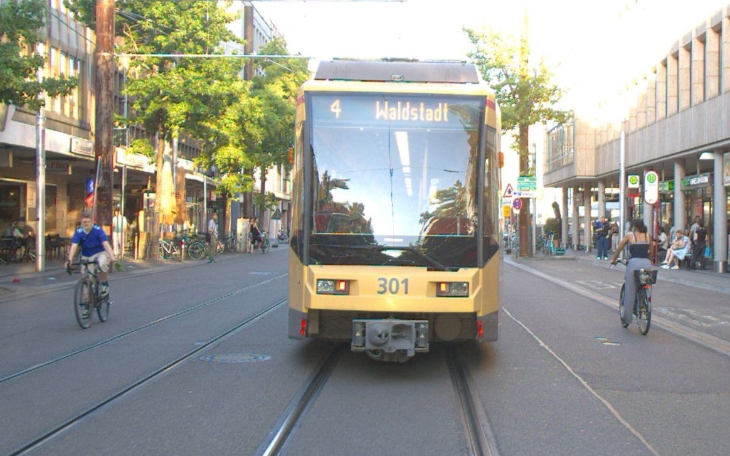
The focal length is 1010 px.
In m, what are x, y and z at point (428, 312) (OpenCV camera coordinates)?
(0.62, 0.78, 9.85)

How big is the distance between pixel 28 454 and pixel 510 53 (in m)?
43.6

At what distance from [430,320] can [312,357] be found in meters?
1.97

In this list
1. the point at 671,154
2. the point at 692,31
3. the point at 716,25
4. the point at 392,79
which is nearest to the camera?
the point at 392,79

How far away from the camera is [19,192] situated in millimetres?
40585

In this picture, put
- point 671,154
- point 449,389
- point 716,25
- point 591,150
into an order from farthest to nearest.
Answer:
1. point 591,150
2. point 671,154
3. point 716,25
4. point 449,389

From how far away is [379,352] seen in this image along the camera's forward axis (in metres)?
9.70

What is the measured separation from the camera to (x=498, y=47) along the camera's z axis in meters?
48.3

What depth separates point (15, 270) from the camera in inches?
1158

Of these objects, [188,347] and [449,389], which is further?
[188,347]

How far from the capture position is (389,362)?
33.8 ft

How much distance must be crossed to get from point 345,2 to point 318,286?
20.0m

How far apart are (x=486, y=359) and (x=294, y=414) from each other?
12.4 feet

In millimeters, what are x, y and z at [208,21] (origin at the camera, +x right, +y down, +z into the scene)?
(-5372, -6791, 35552)

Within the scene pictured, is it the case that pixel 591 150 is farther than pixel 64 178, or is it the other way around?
pixel 591 150

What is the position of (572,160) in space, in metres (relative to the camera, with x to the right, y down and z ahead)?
(11.32, -3.49, 54.40)

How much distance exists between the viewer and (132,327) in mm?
15807

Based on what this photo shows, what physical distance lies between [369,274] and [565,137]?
4998 cm

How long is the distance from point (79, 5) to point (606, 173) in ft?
85.0

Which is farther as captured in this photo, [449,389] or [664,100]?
[664,100]

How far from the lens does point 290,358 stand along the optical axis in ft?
39.2

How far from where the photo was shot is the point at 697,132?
32744 millimetres

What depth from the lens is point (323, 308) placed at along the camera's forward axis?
997 centimetres
